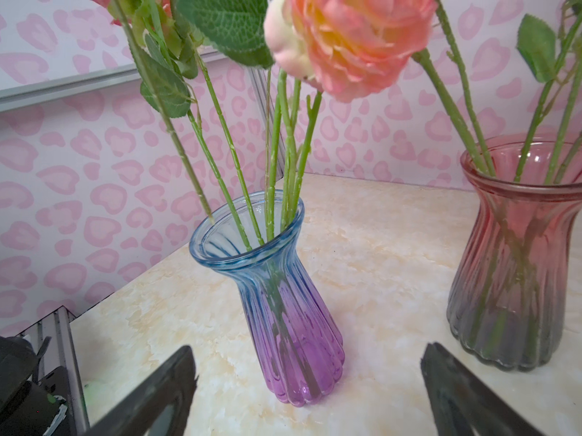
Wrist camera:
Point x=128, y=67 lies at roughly 58 cm from the camera.
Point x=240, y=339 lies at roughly 39 cm from the camera.
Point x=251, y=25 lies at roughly 11 cm from the camera.
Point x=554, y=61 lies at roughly 18 cm from the camera.
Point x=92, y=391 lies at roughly 40 cm from the camera.
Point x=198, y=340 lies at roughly 41 cm from the camera.
